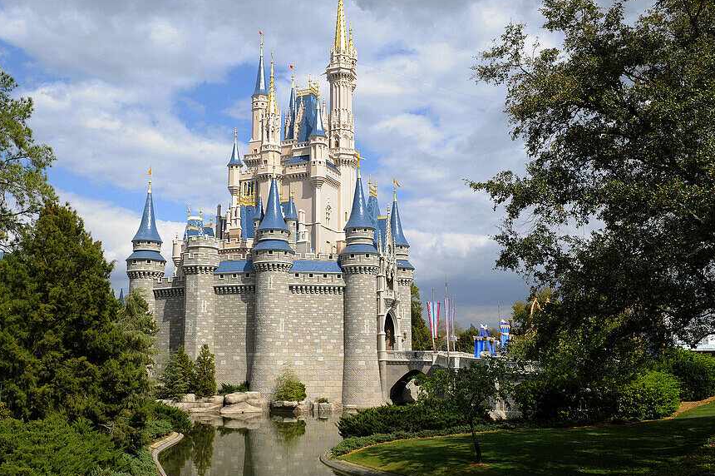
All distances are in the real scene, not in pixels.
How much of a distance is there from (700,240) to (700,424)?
14.3 meters

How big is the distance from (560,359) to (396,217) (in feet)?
115

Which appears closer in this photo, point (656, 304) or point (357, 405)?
point (656, 304)

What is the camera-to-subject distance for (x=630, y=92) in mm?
14891

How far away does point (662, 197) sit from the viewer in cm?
1252

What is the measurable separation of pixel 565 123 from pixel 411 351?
33.0 m

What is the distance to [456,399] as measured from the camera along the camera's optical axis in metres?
19.5

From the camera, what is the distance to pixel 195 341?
4782 centimetres

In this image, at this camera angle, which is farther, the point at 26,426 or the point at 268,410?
the point at 268,410

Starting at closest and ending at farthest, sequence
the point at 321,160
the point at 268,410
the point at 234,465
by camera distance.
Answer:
1. the point at 234,465
2. the point at 268,410
3. the point at 321,160

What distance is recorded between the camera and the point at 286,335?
46848 mm

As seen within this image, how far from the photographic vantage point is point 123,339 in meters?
18.4

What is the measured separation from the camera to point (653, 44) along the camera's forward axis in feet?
50.0

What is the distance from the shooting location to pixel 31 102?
26.3 m

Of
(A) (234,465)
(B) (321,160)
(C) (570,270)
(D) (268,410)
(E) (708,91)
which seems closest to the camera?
(E) (708,91)

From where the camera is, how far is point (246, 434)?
103 feet

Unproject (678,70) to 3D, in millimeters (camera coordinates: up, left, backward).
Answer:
(3824, -7295, -14824)

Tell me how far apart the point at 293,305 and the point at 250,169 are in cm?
2067

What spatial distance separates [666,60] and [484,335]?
3725cm

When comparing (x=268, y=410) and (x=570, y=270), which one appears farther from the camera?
(x=268, y=410)

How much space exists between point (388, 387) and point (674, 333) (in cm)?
3366

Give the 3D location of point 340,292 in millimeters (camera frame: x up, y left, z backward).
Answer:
(-4150, 1329, -48592)

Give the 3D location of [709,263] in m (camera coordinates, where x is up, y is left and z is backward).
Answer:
(-0.53, -7.44, -13.83)
